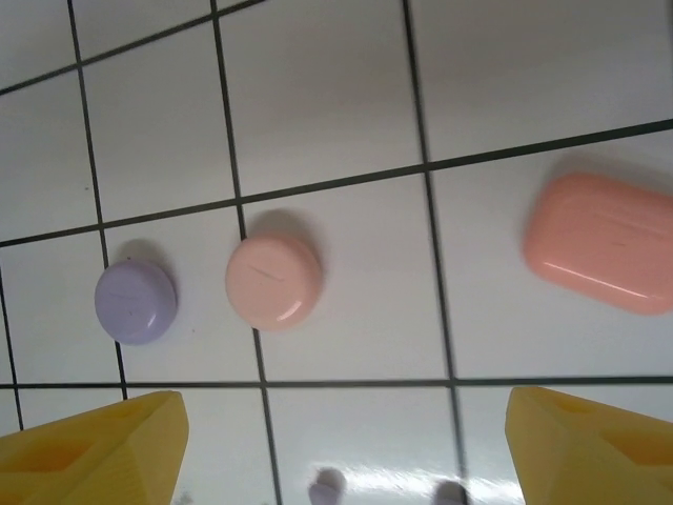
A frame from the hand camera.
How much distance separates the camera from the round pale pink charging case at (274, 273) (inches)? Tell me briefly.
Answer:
It's 7.7 inches away.
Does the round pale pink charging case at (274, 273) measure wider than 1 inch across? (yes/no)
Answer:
Yes
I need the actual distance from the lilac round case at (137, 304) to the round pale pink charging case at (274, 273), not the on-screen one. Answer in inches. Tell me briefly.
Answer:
~3.4 inches
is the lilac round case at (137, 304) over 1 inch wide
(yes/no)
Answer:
Yes
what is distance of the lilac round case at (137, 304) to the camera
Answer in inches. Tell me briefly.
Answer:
About 8.9 inches.
